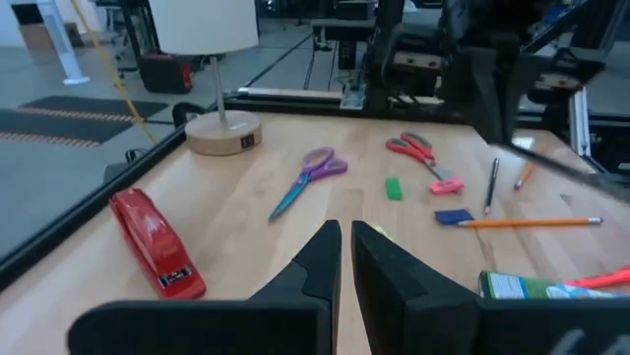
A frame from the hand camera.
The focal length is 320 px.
**Question:** What distance along the pointing axis separates the jaws from the pink eraser @ column 447, row 186 in metres? A rough figure will do.
**Answer:** 0.33 m ahead.

**Question:** How far does the hand need to go straight ahead to be even with the purple-teal scissors @ column 322, row 166 in metres? A rough figure will do.
**Answer:** About 0.40 m.

**Question:** In this wrist-cam shot, is the pink eraser @ column 447, row 186 on the left or the right side of the fingers?
**Answer:** That's right.

**Question:** Along the approach direction, how far must the gripper still advance to reach the green eraser @ column 392, row 182 in metres? A rough figure will do.
**Answer:** The green eraser @ column 392, row 182: 0.35 m.

**Question:** Lateral offset direction of the green eraser @ column 392, row 182 relative to the TCP: left or right?
**Answer:** Right, as far as I can tell.

**Question:** How far is the fingertip position from the blue eraser @ column 449, row 217 in metres? A rough figure will do.
**Answer:** Close to 0.33 m.

